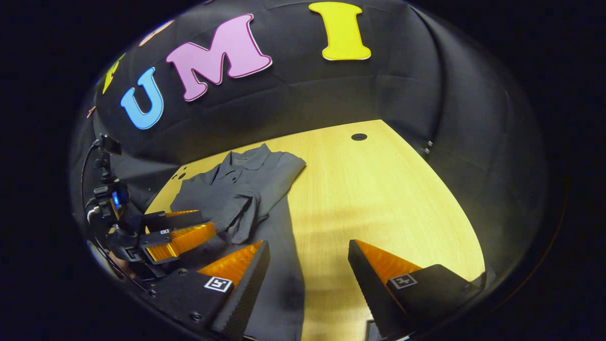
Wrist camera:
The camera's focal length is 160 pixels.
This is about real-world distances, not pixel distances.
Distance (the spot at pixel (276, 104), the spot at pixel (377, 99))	0.41m.
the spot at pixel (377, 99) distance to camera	0.56m.
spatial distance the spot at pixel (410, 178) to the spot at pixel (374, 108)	0.43m.
